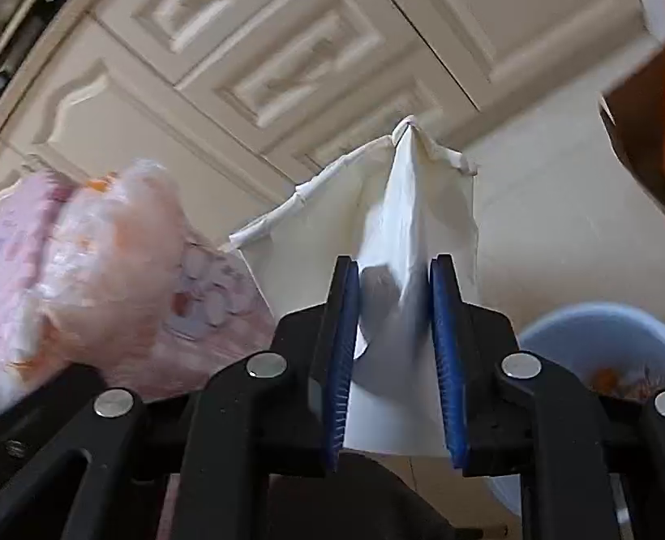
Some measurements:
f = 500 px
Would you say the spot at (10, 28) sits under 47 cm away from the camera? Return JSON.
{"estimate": false}
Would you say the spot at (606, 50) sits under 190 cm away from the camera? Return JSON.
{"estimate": true}
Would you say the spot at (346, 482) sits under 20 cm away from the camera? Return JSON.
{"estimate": false}
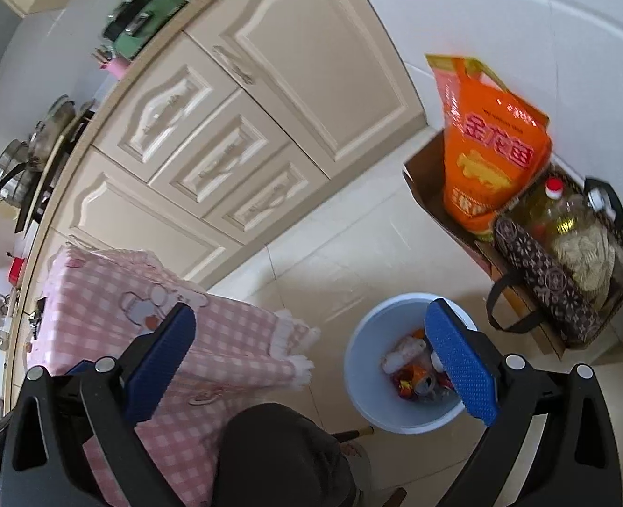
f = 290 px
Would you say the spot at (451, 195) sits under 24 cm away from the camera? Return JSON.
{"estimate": false}
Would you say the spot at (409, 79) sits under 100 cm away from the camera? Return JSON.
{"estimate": true}
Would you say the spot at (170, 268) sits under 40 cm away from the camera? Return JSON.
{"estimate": false}
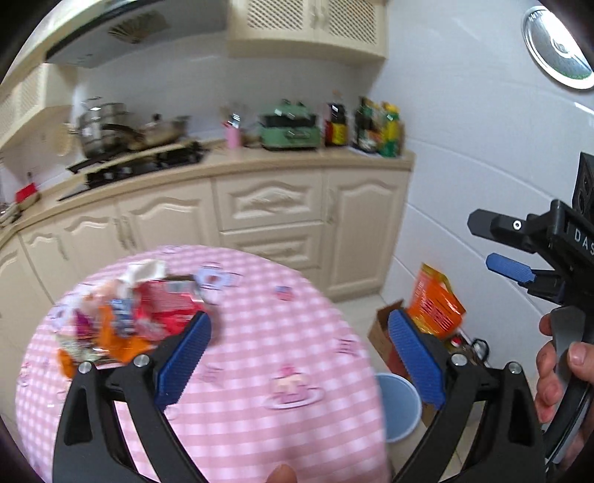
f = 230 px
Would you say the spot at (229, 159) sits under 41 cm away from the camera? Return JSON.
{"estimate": false}
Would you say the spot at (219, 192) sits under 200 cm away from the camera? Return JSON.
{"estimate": true}
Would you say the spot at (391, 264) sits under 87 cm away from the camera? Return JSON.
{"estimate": false}
